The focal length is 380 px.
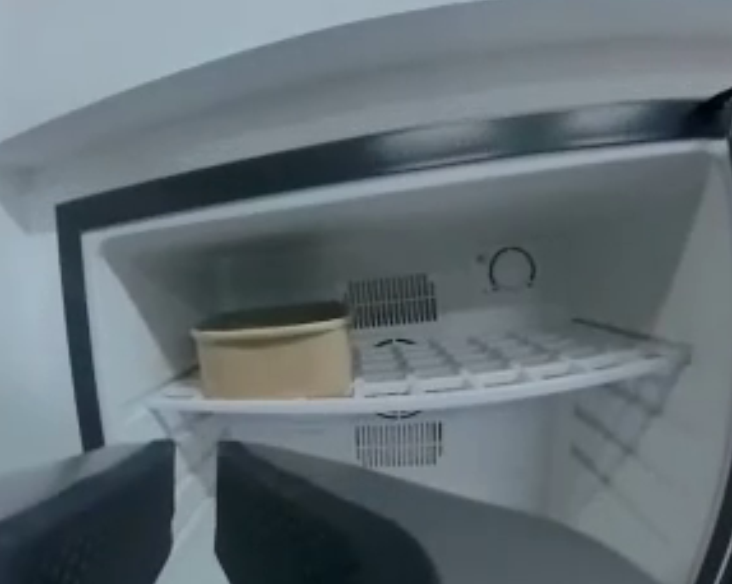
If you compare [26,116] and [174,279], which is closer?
[174,279]

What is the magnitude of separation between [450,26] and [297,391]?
0.536 m

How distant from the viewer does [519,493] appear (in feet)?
1.393

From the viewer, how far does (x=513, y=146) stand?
189 millimetres

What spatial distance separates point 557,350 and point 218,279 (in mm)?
315

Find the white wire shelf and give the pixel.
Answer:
[508, 360]

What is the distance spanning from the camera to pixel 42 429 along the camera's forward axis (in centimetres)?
59.8

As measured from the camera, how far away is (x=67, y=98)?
439 mm

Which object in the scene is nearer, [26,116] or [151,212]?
[151,212]

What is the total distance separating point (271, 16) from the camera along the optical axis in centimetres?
44.4

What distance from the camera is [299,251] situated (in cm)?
38.8

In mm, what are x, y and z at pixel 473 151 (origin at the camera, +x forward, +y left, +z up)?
(188, -53, 65)

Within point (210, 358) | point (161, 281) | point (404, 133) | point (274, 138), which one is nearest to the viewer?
point (404, 133)

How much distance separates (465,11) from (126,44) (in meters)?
0.495

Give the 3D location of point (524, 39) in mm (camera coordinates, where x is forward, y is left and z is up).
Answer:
(570, -276, 379)

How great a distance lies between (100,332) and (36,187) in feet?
2.322

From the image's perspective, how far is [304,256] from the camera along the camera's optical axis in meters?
0.394

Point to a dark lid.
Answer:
[274,317]

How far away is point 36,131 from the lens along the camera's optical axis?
0.457m
